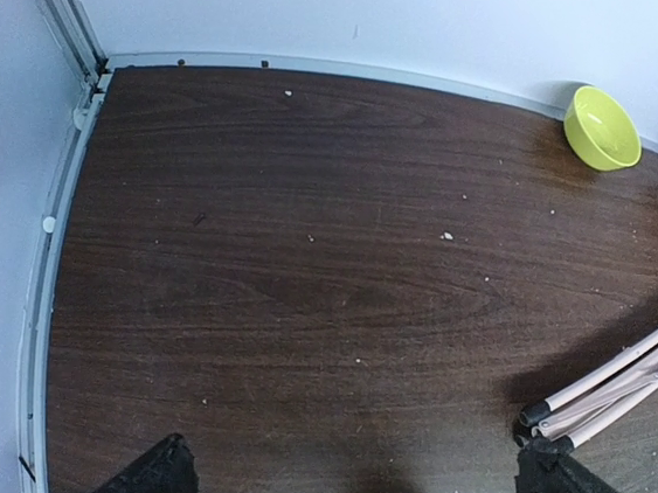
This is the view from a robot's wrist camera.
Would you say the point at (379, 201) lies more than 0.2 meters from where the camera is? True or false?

true

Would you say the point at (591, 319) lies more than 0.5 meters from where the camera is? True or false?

false

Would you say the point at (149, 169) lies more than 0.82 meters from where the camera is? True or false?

false

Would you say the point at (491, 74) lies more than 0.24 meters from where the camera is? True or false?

true

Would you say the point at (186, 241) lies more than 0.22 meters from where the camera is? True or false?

true

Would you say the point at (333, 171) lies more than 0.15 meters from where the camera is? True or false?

true

